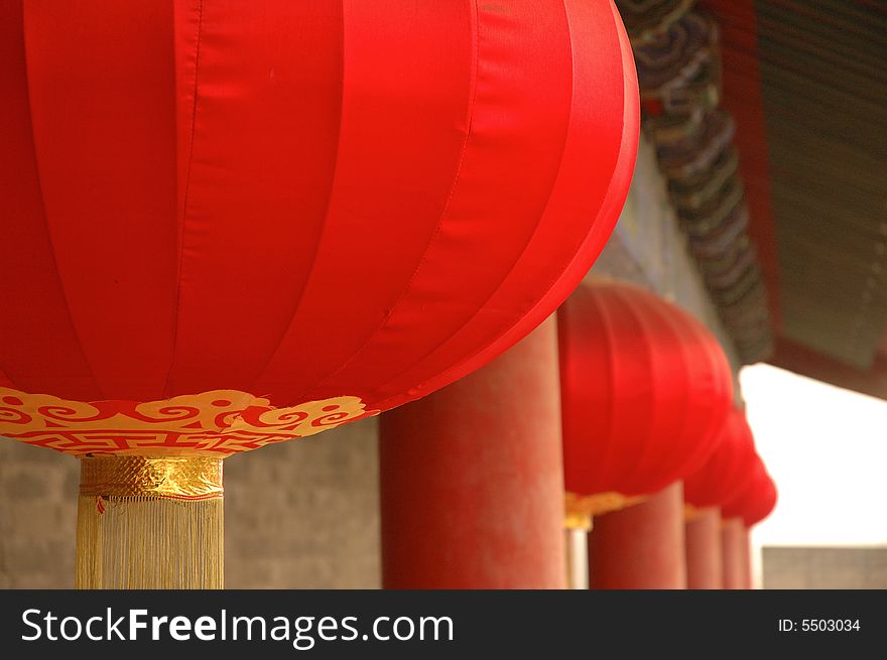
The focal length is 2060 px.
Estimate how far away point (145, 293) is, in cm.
349.7
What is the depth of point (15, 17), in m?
3.384
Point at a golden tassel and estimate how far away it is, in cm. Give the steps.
Position in the image: (149, 523)
Endpoints: (77, 527), (222, 519)
Size in pixels = sqrt((222 - 77)^2 + (527 - 519)^2) = 145 px
Physical size ≈ 28.5 cm
Distance = focal length * physical size / size in pixels = 2060 * 28.5 / 145 = 404.9 cm
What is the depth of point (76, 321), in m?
3.525
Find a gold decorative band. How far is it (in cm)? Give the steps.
Position in the image: (151, 477)
Endpoints: (80, 477), (221, 478)
Size in pixels = sqrt((221 - 80)^2 + (478 - 477)^2) = 141 px
Physical size ≈ 27.7 cm
Distance = focal length * physical size / size in pixels = 2060 * 27.7 / 141 = 404.7 cm
